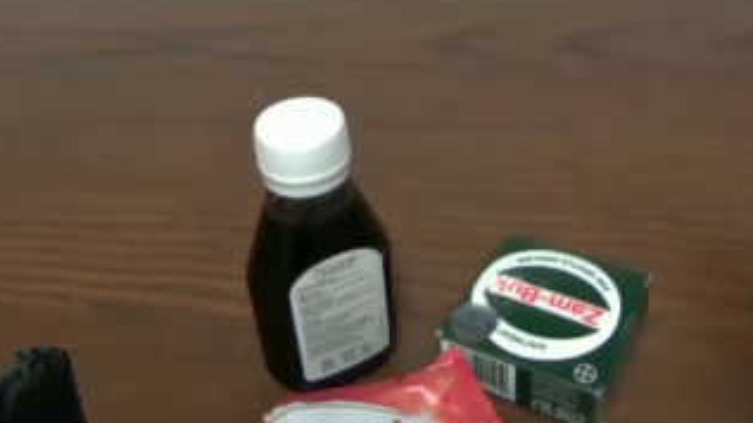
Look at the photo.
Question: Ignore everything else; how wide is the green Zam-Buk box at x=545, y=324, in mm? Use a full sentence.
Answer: A gripper closing on the green Zam-Buk box at x=545, y=324 needs an opening of about 62 mm.

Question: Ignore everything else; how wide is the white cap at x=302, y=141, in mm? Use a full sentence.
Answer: A gripper closing on the white cap at x=302, y=141 needs an opening of about 29 mm.

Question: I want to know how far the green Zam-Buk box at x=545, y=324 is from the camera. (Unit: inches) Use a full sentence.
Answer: The green Zam-Buk box at x=545, y=324 lies at roughly 11.1 in from the camera.

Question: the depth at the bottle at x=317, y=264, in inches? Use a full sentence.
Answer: The bottle at x=317, y=264 is at a depth of 10.1 in.

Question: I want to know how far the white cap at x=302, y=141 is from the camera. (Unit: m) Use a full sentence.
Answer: The estimated depth of the white cap at x=302, y=141 from the camera is 0.243 m.

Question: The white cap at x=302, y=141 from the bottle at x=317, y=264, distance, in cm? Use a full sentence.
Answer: As the crow flies, the white cap at x=302, y=141 to the bottle at x=317, y=264 is 4.4 cm.

